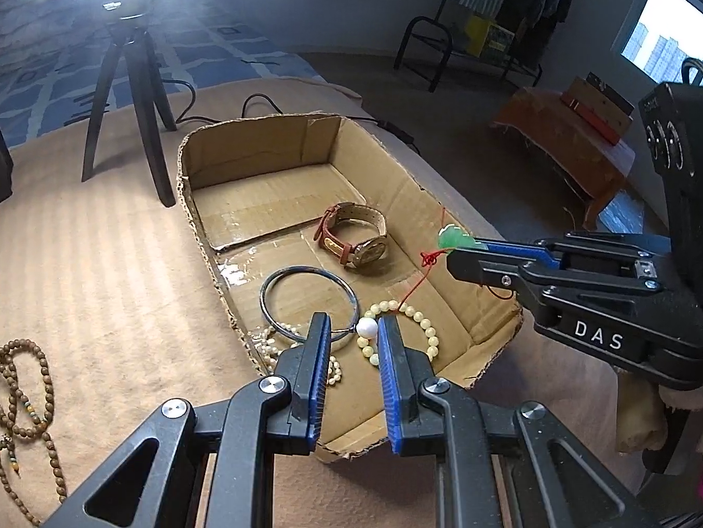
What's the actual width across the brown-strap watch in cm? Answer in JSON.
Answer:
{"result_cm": 5.9}
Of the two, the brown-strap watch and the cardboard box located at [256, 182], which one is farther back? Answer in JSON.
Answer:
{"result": "cardboard box"}
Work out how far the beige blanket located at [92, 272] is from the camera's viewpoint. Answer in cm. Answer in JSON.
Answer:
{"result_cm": 19.3}
